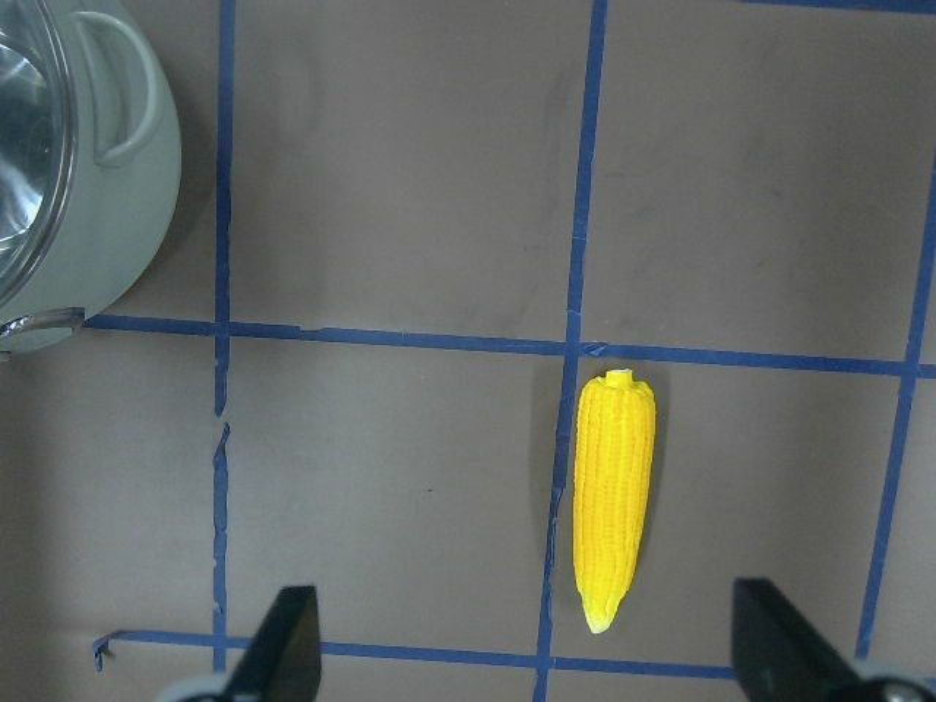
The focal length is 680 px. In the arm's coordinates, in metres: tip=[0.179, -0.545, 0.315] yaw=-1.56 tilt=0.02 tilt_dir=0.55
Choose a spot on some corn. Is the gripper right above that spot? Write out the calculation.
Corn: pixel (616, 405)
Going straight down, the gripper lands at: (496, 396)
Offset right in the picture: about 0.076 m
Offset up in the picture: about -0.002 m
Picture right, in the arm's axes = (cos(yaw), sin(yaw)) = (cos(-1.56), sin(-1.56)) = (0.011, -1.000)
Picture up, in the arm's axes = (-sin(yaw), cos(yaw)) = (1.000, 0.011)
Move = offset right * picture right + offset up * picture up = 0.076 * (0.011, -1.000) + (-0.002) * (1.000, 0.011) = (-0.001, -0.076) m
Target = tip + move = (0.179, -0.545) + (-0.001, -0.076) = (0.178, -0.621) m
Length of the move = sqrt((-0.001)^2 + (-0.076)^2) = 0.076 m
Lined up (within 0.02 m)? 0.076 >= 0.02, so no
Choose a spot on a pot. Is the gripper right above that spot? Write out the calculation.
Pot: pixel (89, 123)
Going straight down, the gripper lands at: (496, 396)
Offset right in the picture: about -0.194 m
Offset up in the picture: about 0.158 m
Picture right, in the arm's axes = (cos(yaw), sin(yaw)) = (cos(-1.56), sin(-1.56)) = (0.011, -1.000)
Picture up, in the arm's axes = (-sin(yaw), cos(yaw)) = (1.000, 0.011)
Move = offset right * picture right + offset up * picture up = -0.194 * (0.011, -1.000) + 0.158 * (1.000, 0.011) = (0.156, 0.196) m
Target = tip + move = (0.179, -0.545) + (0.156, 0.196) = (0.335, -0.349) m
Length of the move = sqrt(0.156^2 + 0.196^2) = 0.251 m
Lined up (within 0.02 m)? 0.251 >= 0.02, so no
